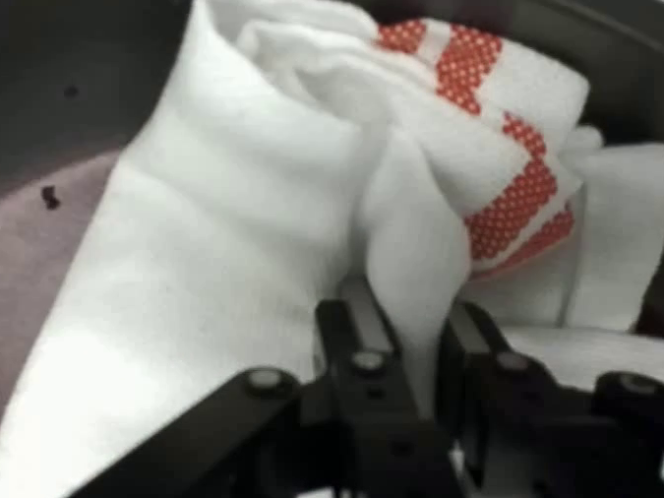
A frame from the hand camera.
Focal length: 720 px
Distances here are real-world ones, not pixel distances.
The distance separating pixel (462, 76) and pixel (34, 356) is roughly 11.9 centimetres.
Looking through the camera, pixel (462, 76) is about 16.1 centimetres away.
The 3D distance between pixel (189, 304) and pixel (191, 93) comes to 4.8 centimetres.
